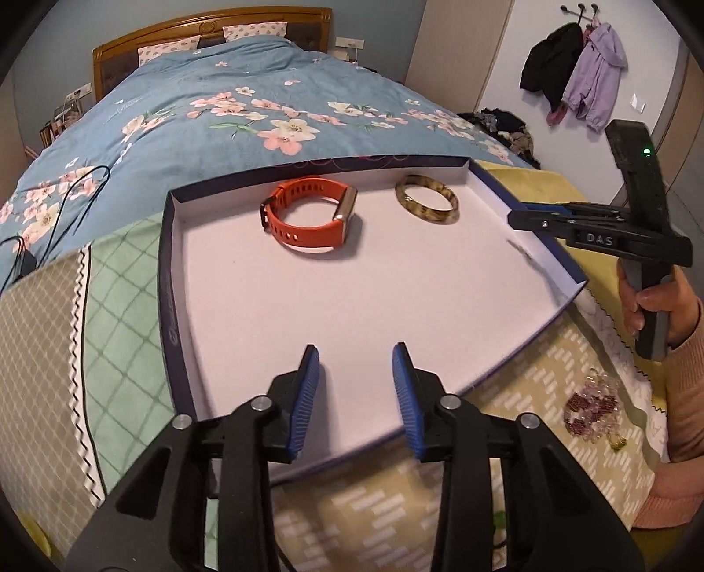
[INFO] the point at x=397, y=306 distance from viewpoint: 16.1 cm
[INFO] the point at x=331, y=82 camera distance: 84.8 cm
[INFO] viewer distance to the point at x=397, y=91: 89.4 cm
